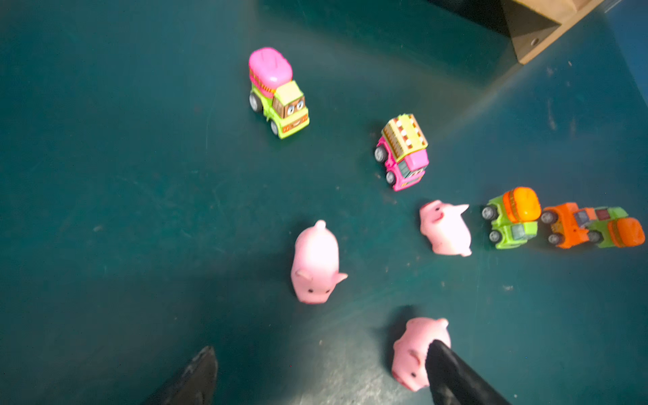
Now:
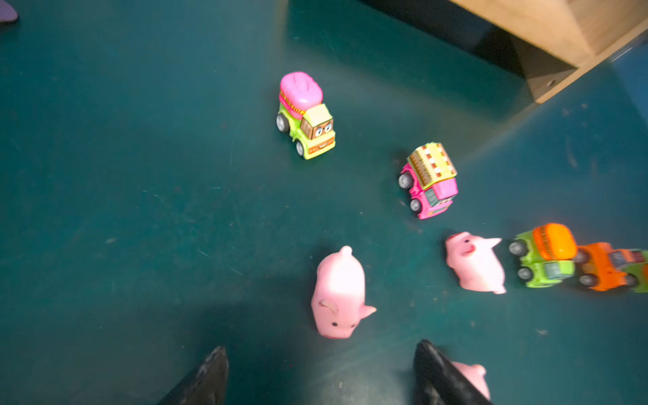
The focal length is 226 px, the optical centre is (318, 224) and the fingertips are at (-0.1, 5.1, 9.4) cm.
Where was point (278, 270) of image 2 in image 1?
[259, 246]
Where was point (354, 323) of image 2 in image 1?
[329, 289]
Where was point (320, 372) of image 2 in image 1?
[302, 333]
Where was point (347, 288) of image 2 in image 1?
[321, 259]
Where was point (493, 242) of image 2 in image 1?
[461, 209]
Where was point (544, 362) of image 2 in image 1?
[507, 314]
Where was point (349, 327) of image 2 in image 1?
[324, 292]
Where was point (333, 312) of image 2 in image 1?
[308, 280]
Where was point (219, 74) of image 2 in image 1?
[188, 53]
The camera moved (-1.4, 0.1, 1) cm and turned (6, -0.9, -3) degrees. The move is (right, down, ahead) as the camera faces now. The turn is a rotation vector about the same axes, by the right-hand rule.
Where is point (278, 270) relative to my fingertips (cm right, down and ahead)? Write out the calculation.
In image 1: (259, 246)
Lens distortion: small
With the camera's turn undone = (259, 246) rotated by (-6, 0.9, 3) degrees = (260, 267)
Shift in x = 260 − 278 = -18 px
Pixels from centre = 260 − 318 = -58 px
Depth = (focal length × move right − pixels from centre × move ahead) / shift = (226 × (-1.4) − (-58) × 1) / (-18) = (-316.4 − (-58)) / (-18) = -258.4 / (-18) = 14.4 cm
Right of the camera ≈ -2.5 cm
Down from the camera ≈ 2.7 cm
Offset = (right, down, depth) − fingertips = (-2.5, 2.7, 14.4) − (-0.1, 5.1, 9.4) = (-2.4, -2.4, 5.0) cm
Between the fingers? no
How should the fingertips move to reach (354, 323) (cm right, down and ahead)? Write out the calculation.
In image 1: (329, 289)
Lens distortion: small
With the camera's turn undone = (329, 289) rotated by (-6, 0.9, 3) degrees = (329, 316)
Shift in x = 329 − 354 = -25 px
Pixels from centre = 329 − 318 = 11 px
Depth = (focal length × move right − pixels from centre × move ahead) / shift = (226 × (-1.4) − 11 × 1) / (-25) = (-316.4 − 11) / (-25) = -327.4 / (-25) = 13.1 cm
Right of the camera ≈ 2.1 cm
Down from the camera ≈ 5.3 cm
Offset = (right, down, depth) − fingertips = (2.1, 5.3, 13.1) − (-0.1, 5.1, 9.4) = (2.2, 0.2, 3.7) cm
Between the fingers? no
